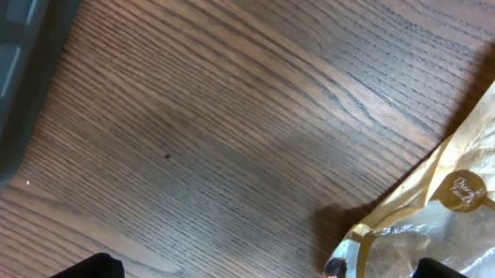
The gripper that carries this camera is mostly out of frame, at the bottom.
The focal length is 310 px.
the brown snack bag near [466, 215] forward separation from the gripper tips along the gripper's axis (cm): 6.2
lateral gap from the gripper to the brown snack bag (cm): right: 10.8
